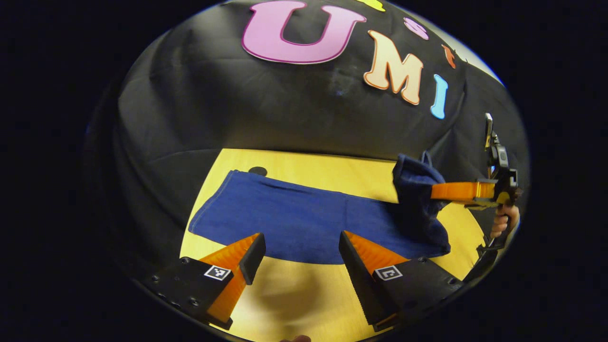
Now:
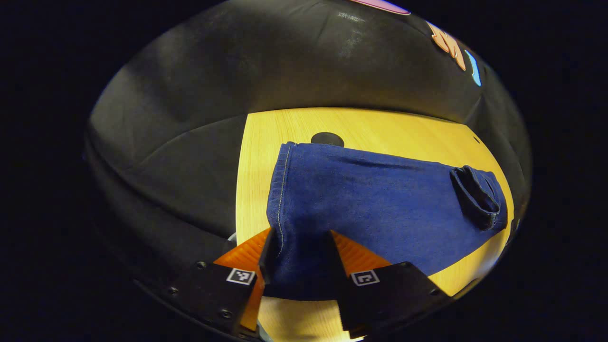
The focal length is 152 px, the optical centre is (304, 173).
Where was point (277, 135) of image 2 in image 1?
[232, 164]
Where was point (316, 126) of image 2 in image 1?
[257, 162]
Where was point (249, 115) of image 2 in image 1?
[223, 149]
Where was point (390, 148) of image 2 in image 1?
[298, 179]
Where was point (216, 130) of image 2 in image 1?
[203, 155]
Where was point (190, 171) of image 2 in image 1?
[181, 176]
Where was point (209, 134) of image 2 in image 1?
[198, 156]
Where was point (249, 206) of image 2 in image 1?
[204, 195]
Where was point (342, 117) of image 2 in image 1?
[278, 157]
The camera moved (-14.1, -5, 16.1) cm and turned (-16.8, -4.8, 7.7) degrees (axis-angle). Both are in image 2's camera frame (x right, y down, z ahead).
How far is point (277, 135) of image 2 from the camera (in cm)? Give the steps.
Same point in image 1: (232, 164)
Lens distortion: too large to triangulate
Estimated depth ≈ 25.7 cm
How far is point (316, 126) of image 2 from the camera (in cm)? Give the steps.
Same point in image 1: (257, 162)
Lens distortion: too large to triangulate
Estimated depth ≈ 27.2 cm
